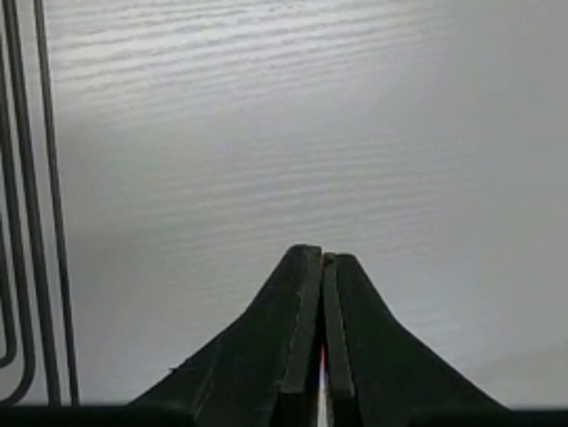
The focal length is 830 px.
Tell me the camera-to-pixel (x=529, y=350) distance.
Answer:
~14.7in
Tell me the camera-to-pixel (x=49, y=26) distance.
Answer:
~11.9in
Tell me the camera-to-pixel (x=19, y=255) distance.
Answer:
~12.1in
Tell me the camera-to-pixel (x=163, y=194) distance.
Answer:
~12.6in
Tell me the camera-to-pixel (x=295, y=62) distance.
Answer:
~12.9in
